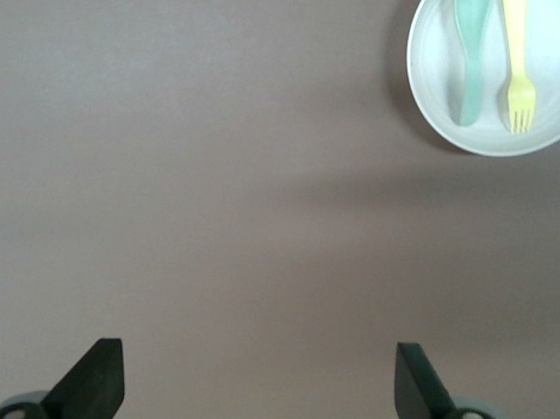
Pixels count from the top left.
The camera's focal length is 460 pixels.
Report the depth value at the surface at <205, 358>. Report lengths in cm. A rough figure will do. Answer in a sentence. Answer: The surface at <205, 358> is at a depth of 56 cm.
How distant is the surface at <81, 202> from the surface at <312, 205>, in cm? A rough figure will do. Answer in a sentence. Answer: As the crow flies, the surface at <312, 205> to the surface at <81, 202> is 25 cm.
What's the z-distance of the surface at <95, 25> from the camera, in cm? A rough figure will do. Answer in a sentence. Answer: Measured from the camera, the surface at <95, 25> is 45 cm away.
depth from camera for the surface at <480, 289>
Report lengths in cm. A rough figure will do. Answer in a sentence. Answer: The camera sees the surface at <480, 289> at a depth of 52 cm.
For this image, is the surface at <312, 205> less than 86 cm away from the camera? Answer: Yes
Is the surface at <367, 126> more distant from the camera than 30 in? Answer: No
